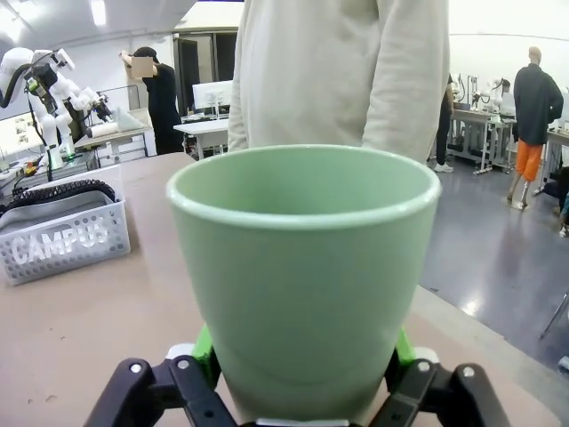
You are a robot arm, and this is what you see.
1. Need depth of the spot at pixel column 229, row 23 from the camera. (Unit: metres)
That's 4.952 m.
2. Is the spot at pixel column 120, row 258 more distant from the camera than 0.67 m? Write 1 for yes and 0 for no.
0
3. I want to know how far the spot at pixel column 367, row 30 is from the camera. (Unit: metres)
It's 0.384 m away.
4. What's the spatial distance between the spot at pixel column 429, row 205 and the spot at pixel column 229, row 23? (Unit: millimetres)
Best guess: 6110 mm.
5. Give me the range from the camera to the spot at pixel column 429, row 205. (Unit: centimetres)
Somewhere near 6.9 cm.
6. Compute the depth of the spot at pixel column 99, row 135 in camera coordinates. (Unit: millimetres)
2080 mm or so.
